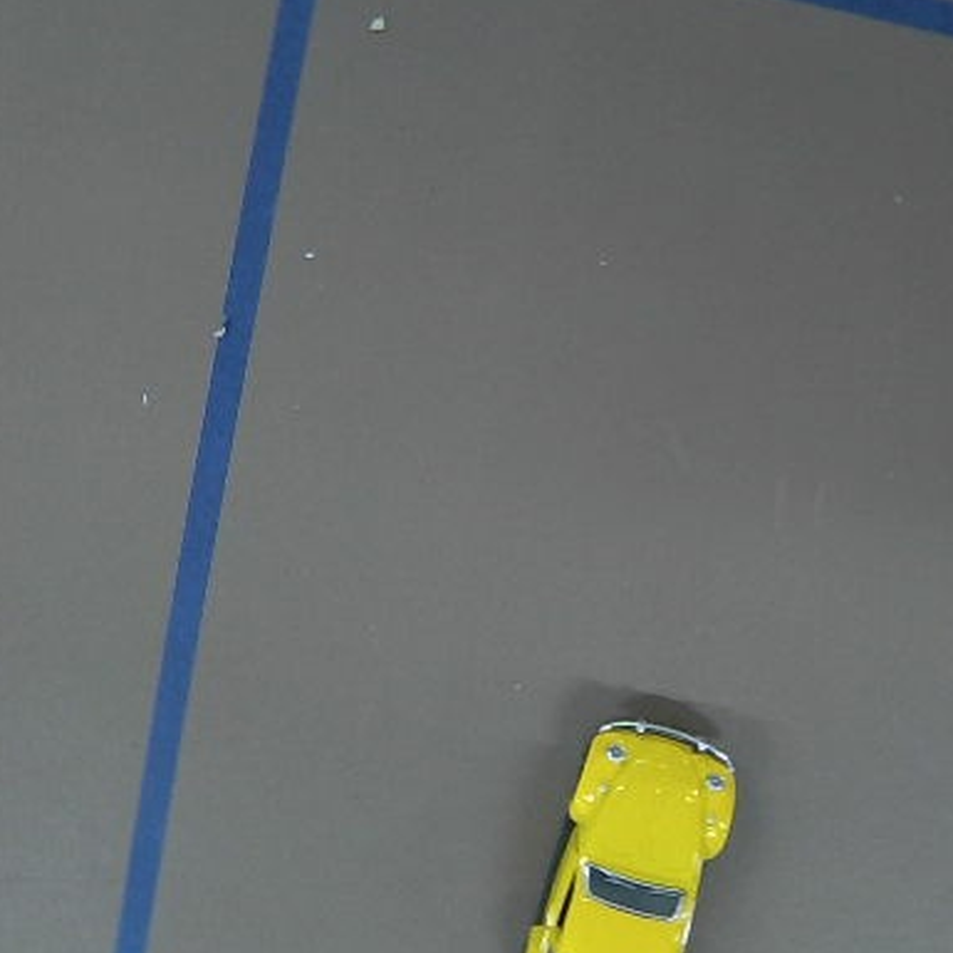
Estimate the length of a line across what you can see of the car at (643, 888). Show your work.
True size ≈ 4.4 cm
Opposite edges: (556, 859), (694, 905)
Size in the image = √((694 - 556)² + (905 - 859)²) = 145 px
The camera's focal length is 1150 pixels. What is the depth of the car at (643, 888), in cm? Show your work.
Depth = focal length × true size / size in the image = 1150 × 4.4 / 145 = 34.9 cm
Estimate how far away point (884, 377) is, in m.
0.348
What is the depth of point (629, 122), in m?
0.340
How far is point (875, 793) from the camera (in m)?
0.366
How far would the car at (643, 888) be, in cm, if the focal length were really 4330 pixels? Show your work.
Depth = focal length × true size / size in the image = 4330 × 4.4 / 145 = 131.4 cm
